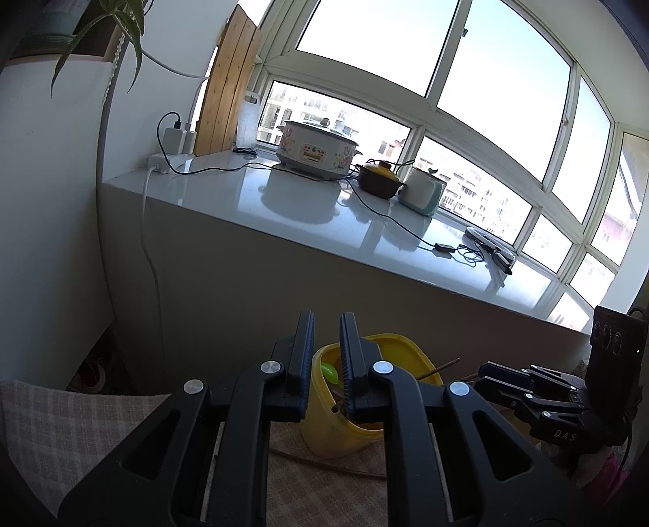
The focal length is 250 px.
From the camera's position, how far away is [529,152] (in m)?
0.917

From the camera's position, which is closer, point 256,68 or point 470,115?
point 256,68

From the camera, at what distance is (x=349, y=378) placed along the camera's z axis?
0.067m

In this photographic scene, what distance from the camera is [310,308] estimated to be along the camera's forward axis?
364 millimetres

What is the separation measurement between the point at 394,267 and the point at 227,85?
0.648 meters

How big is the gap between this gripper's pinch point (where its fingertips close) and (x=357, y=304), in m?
0.239

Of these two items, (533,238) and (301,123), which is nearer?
(301,123)

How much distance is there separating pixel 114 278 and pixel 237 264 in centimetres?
28.2

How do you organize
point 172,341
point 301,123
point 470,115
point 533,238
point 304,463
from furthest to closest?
point 533,238
point 470,115
point 301,123
point 172,341
point 304,463

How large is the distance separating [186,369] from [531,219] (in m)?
1.673

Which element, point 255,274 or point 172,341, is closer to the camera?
point 255,274

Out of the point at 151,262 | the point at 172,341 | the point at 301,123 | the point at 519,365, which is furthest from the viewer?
the point at 301,123

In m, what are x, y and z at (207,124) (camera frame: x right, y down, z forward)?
(-0.310, -0.347, 0.539)

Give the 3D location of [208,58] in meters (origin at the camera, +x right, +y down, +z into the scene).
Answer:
(-0.276, -0.465, 0.401)

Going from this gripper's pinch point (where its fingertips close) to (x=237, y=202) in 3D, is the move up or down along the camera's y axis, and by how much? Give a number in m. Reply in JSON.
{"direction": "up", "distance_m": 0.121}

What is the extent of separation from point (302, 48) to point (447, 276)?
0.980 m

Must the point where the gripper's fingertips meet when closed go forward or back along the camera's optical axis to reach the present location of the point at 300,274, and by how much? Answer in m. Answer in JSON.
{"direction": "forward", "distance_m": 0.209}

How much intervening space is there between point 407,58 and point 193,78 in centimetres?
84.2

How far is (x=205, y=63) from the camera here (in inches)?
15.68

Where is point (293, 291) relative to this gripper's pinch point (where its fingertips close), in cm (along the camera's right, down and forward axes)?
(-4.6, 1.4, 22.1)

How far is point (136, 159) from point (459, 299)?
62.2 centimetres

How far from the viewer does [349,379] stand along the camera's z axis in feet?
0.220

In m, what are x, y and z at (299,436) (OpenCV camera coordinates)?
(-0.034, 0.229, 0.259)

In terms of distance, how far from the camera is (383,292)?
35.5cm

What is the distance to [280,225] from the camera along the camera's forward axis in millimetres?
347

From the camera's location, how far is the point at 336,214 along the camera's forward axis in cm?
48.4

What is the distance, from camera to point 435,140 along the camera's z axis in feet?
3.027
